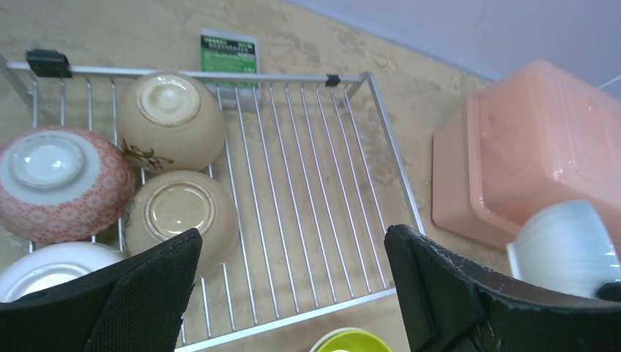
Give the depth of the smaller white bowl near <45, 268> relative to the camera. 239 mm
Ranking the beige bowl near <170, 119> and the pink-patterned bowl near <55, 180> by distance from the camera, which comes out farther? the beige bowl
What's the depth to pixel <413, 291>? 114 mm
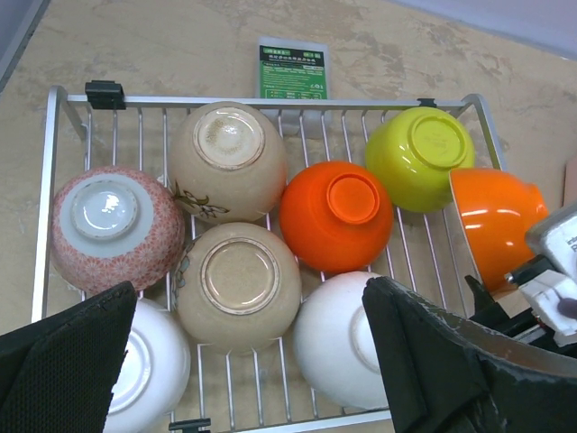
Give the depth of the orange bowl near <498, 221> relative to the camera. 276 mm
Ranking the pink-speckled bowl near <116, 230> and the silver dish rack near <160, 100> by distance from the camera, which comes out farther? the silver dish rack
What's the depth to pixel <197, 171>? 312 mm
